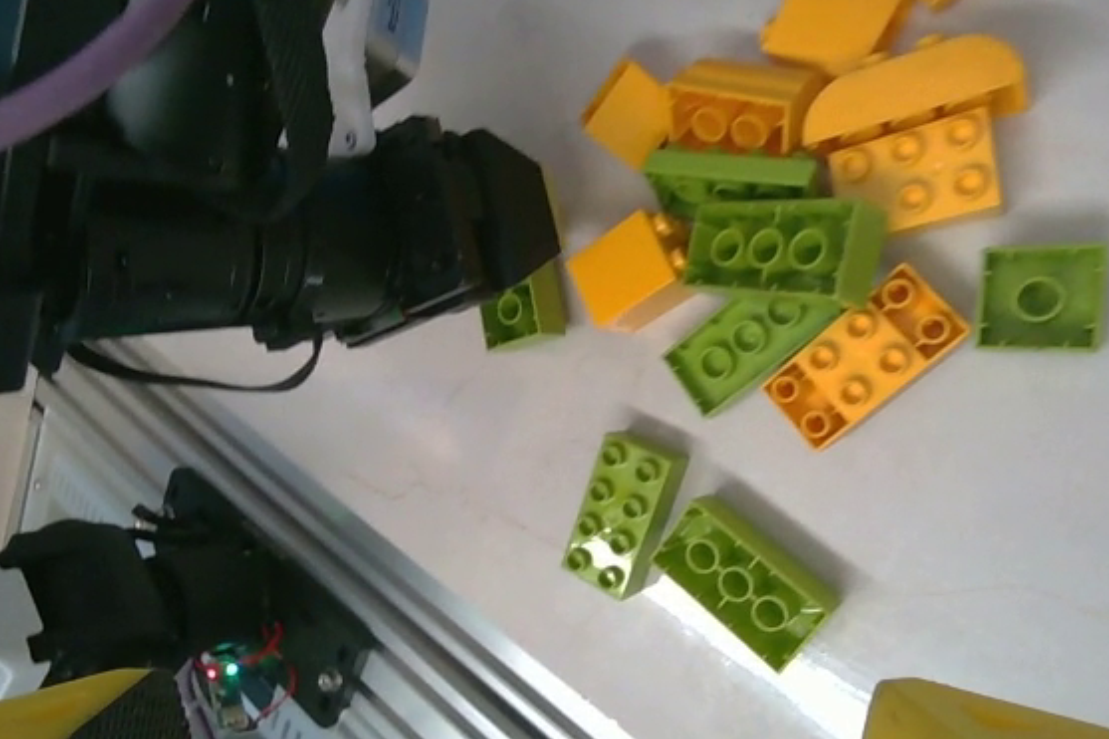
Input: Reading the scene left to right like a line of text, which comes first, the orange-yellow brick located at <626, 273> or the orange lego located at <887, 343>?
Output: the orange-yellow brick
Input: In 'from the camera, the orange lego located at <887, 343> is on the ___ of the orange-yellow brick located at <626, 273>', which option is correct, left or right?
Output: right
